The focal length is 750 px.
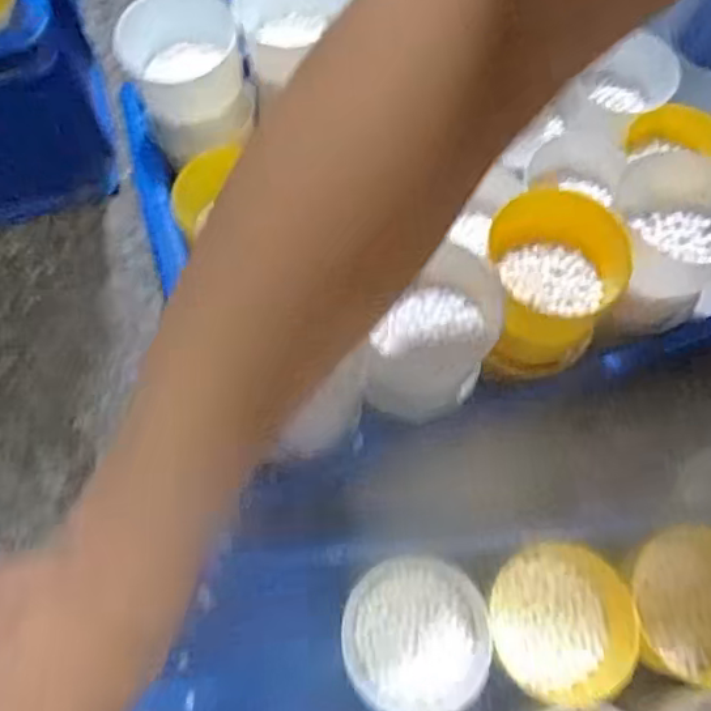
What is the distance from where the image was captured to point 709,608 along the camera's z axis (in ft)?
1.253

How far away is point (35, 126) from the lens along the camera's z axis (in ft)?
1.442

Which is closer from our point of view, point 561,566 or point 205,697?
point 561,566

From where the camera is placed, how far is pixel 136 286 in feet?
1.710

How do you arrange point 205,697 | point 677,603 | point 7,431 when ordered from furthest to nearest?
point 7,431, point 205,697, point 677,603

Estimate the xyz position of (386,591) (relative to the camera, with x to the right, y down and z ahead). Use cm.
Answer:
(1.5, 11.4, 39.5)

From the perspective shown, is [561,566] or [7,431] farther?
[7,431]

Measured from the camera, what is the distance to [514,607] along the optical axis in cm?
38.8

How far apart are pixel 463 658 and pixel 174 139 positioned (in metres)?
0.307

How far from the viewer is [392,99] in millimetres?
198

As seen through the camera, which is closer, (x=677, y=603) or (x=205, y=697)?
(x=677, y=603)

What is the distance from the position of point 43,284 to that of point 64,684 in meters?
0.316

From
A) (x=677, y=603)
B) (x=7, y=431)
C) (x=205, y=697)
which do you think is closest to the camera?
(x=677, y=603)

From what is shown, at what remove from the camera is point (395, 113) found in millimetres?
199

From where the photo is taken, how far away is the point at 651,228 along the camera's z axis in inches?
15.09

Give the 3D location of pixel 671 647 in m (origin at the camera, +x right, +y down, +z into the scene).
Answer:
(0.148, 0.133, 0.378)

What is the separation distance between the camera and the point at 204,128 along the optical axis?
1.351 feet

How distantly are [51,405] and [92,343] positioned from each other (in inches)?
1.85

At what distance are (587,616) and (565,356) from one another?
12.2 centimetres

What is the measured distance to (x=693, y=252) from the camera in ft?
1.226

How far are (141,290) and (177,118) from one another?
15.4 centimetres

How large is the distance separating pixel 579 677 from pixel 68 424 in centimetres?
32.7

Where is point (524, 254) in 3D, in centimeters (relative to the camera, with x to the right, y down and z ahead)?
(8.3, -5.1, 36.5)
